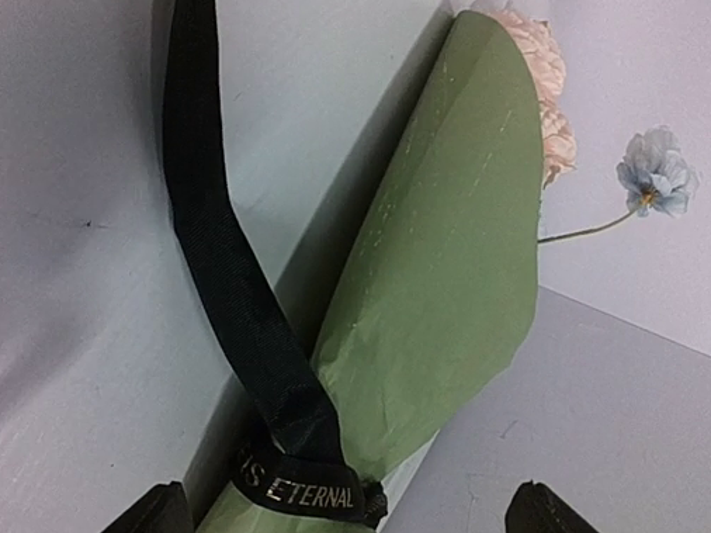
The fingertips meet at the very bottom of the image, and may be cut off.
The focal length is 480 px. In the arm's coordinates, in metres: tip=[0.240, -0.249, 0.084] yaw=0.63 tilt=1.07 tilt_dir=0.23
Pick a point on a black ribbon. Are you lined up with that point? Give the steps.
Black ribbon: pixel (252, 331)
Where the gripper would land if it went straight down: (109, 345)
Error right in the picture ≈ 0.037 m
Error up in the picture ≈ -0.020 m (measured in the arm's xy plane; from this camera angle, the point appears above the landing spot)
Picture right, in the arm's axes = (cos(yaw), sin(yaw)) = (cos(0.63), sin(0.63)) = (0.808, 0.589)
Picture up, in the arm's axes = (-sin(yaw), cos(yaw)) = (-0.589, 0.808)
Move = error right × picture right + error up × picture up = 0.037 × (0.808, 0.589) + (-0.020) × (-0.589, 0.808) = (0.042, 0.006) m
Goal = tip + move = (0.240, -0.249) + (0.042, 0.006) = (0.282, -0.243) m
Length of the move = √(0.042² + 0.006²) = 0.042 m
Lined up (within 0.02 m)? 0.042 ≥ 0.02, so no
